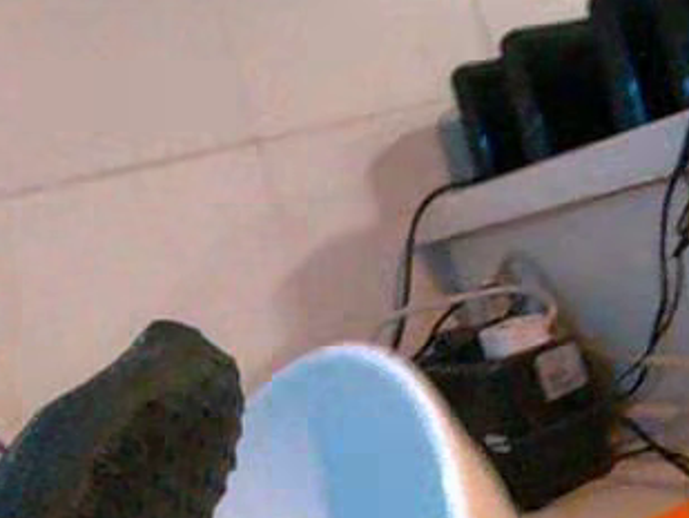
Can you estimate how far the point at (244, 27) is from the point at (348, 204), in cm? 17.7 centimeters
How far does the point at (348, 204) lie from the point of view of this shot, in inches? 32.3 inches
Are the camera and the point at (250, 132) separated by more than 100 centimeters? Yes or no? no
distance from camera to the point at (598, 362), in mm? 654 millimeters
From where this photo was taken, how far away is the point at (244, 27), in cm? 80.5 centimeters
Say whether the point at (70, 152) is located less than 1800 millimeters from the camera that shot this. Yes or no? yes
